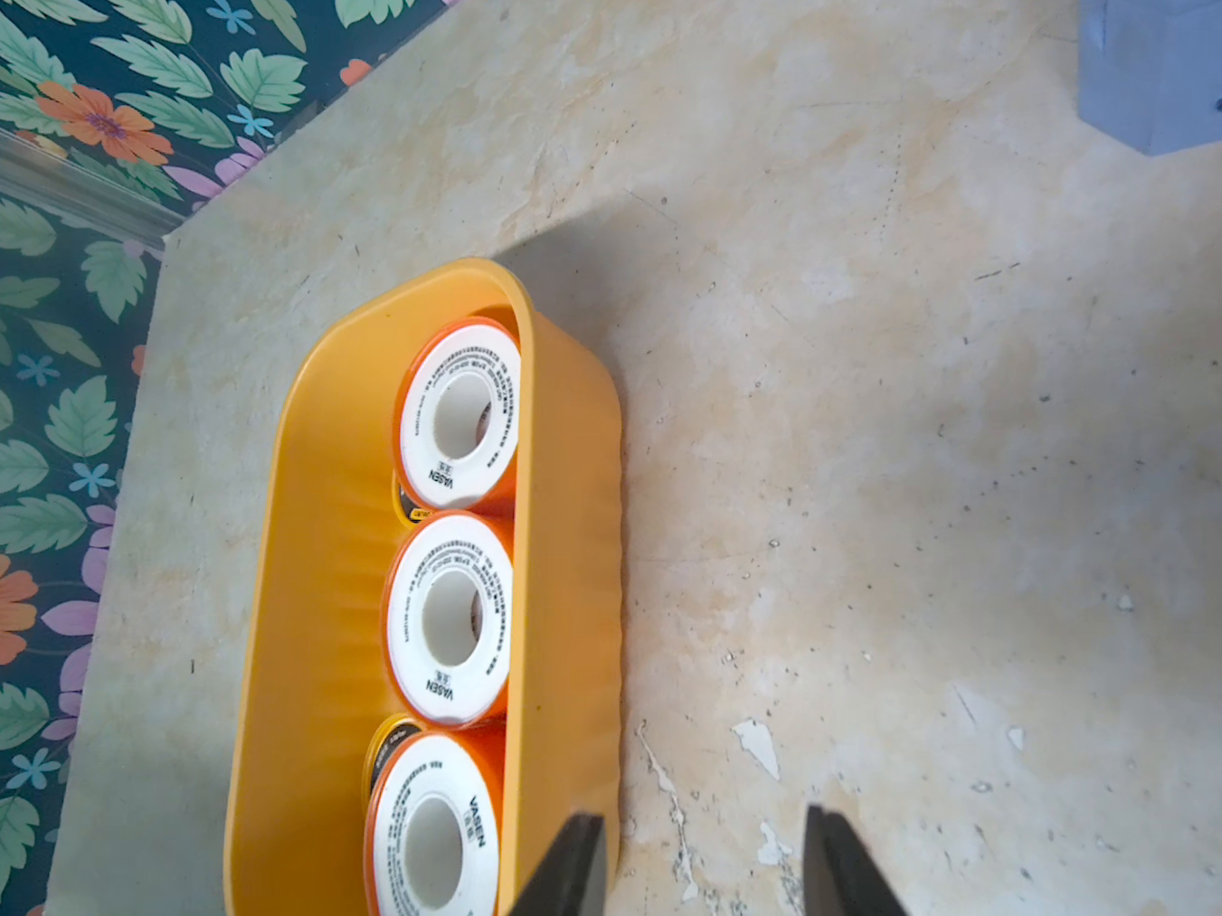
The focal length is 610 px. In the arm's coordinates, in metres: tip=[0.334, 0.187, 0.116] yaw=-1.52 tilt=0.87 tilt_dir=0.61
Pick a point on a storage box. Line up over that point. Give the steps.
Storage box: pixel (315, 583)
Where the gripper would land: (872, 762)
Offset right in the picture: about -0.233 m
Offset up in the picture: about 0.058 m
Picture right, in the arm's axes = (cos(yaw), sin(yaw)) = (cos(-1.52), sin(-1.52)) = (0.051, -0.999)
Picture up, in the arm's axes = (-sin(yaw), cos(yaw)) = (0.999, 0.051)
Move = offset right * picture right + offset up * picture up = -0.233 * (0.051, -0.999) + 0.058 * (0.999, 0.051) = (0.046, 0.236) m
Target = tip + move = (0.334, 0.187) + (0.046, 0.236) = (0.380, 0.423) m
Length of the move = sqrt(0.046^2 + 0.236^2) = 0.240 m
Lined up to begin with (within 0.02 m)? 0.240 >= 0.02, so no
